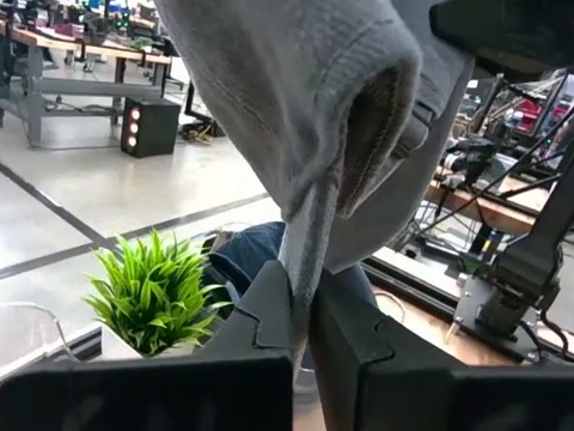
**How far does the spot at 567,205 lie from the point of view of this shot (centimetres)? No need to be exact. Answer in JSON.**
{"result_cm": 54}

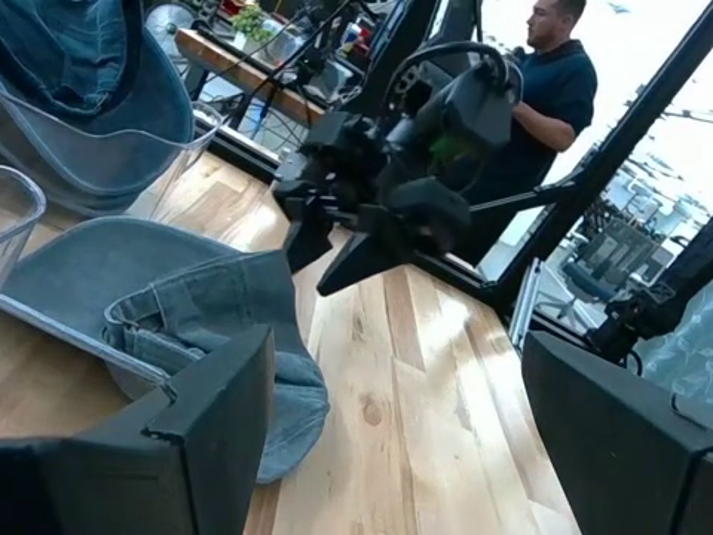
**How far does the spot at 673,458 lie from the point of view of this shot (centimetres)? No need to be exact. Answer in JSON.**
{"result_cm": 6}

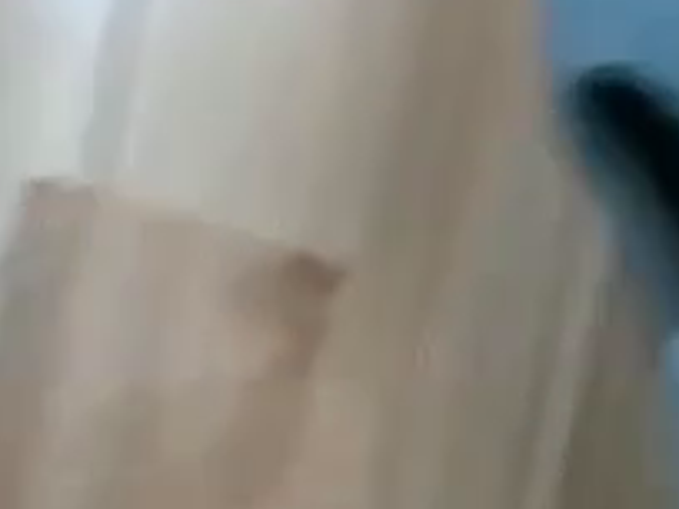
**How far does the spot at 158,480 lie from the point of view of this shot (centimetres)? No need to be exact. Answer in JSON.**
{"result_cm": 15}

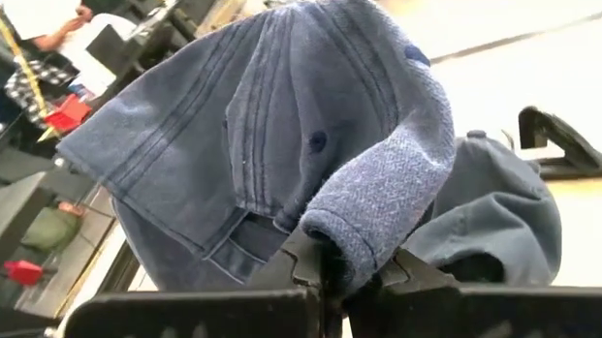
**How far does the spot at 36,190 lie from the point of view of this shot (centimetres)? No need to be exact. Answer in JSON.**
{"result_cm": 89}

